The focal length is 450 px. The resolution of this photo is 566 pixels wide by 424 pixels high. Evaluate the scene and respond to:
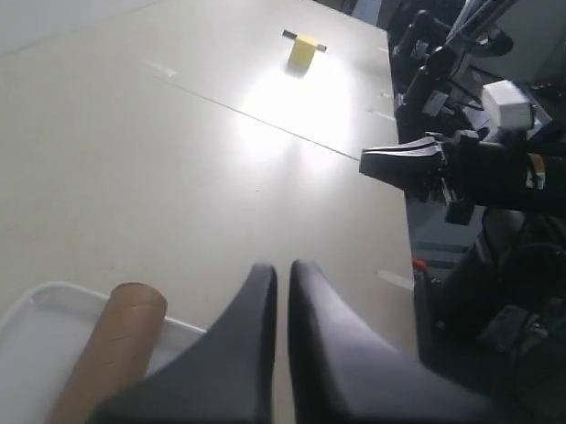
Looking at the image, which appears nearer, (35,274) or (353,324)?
(353,324)

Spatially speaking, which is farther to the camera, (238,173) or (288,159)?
(288,159)

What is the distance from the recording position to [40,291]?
40.3 centimetres

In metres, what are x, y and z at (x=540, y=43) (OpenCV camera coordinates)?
(1.749, -1.145, 3.047)

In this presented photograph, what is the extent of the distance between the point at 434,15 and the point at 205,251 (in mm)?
1429

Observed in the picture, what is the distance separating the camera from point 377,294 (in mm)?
553

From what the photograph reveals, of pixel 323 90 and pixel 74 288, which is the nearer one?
pixel 74 288

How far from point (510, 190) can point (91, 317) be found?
39.2 centimetres

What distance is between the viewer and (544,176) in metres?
0.413

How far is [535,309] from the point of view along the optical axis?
475 millimetres

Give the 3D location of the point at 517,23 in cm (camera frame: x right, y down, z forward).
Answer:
(157.2, -126.9, 301.1)

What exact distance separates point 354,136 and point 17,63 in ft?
1.946

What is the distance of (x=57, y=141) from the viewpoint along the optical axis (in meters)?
0.579

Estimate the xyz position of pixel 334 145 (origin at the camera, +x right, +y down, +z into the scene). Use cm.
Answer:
(9.6, -12.5, 83.4)

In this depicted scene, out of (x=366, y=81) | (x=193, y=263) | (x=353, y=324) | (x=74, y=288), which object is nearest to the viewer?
(x=353, y=324)

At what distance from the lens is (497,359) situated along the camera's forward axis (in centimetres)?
52.4

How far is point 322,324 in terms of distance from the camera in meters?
0.084

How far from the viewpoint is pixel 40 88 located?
0.662m

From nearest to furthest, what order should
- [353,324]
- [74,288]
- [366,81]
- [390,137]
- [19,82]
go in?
[353,324]
[74,288]
[19,82]
[390,137]
[366,81]

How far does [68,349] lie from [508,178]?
406 millimetres

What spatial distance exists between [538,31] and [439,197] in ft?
10.709

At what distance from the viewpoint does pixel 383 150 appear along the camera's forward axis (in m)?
0.446

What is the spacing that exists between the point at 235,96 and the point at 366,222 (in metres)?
0.374
